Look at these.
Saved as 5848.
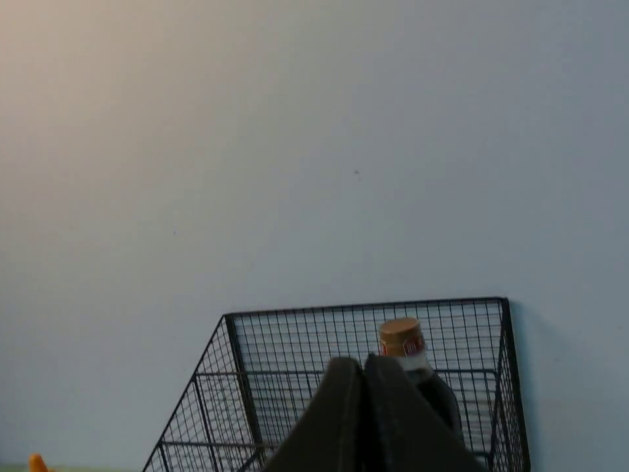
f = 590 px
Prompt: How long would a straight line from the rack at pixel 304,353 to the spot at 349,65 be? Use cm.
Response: About 35.3 cm

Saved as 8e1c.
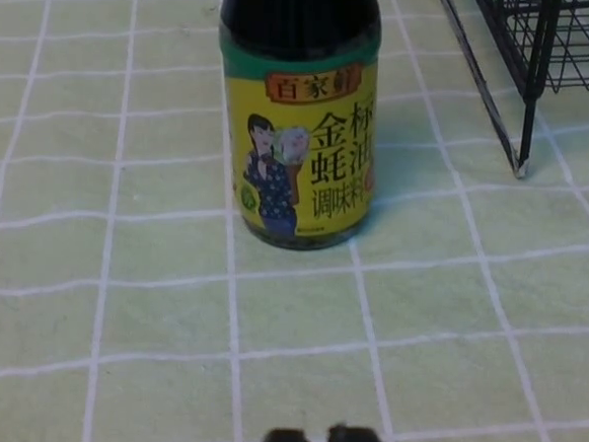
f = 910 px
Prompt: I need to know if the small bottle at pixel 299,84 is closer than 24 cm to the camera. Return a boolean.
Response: False

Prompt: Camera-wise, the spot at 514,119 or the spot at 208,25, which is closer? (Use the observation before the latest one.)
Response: The spot at 514,119

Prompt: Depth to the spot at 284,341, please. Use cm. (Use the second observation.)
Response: About 33.0 cm

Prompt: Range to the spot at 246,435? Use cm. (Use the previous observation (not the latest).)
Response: About 82.2 cm

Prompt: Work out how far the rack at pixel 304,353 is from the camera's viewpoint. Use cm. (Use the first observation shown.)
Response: About 74.8 cm

